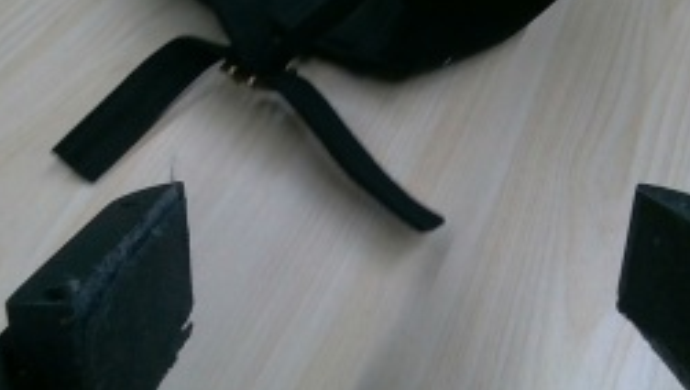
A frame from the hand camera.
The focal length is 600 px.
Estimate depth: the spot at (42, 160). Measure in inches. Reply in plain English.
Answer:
Along the camera's viewing axis, the spot at (42, 160) is 7.9 inches out.
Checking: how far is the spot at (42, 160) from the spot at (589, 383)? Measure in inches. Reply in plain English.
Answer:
The straight-line distance between the spot at (42, 160) and the spot at (589, 383) is 7.3 inches.
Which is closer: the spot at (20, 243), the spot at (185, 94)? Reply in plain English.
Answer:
Of the spot at (20, 243) and the spot at (185, 94), the one in front from the camera's view is the spot at (20, 243).
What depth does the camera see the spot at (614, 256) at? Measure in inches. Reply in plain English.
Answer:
Seen from the camera, the spot at (614, 256) lies at a depth of 7.4 inches.
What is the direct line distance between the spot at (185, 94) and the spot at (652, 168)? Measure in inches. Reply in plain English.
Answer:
The spot at (185, 94) and the spot at (652, 168) sit about 6.6 inches from each other.
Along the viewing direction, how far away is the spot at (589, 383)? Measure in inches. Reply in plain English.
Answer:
Seen from the camera, the spot at (589, 383) lies at a depth of 6.6 inches.
